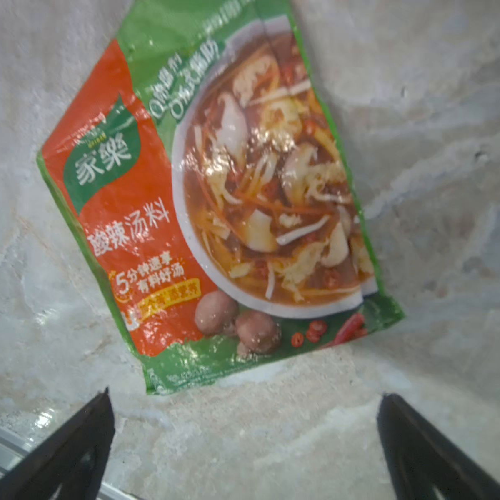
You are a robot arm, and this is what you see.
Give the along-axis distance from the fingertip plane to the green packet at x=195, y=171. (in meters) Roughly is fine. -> 0.05
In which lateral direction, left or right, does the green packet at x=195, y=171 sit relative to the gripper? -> left
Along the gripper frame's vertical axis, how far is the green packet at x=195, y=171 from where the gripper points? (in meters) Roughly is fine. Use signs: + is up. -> 0.06
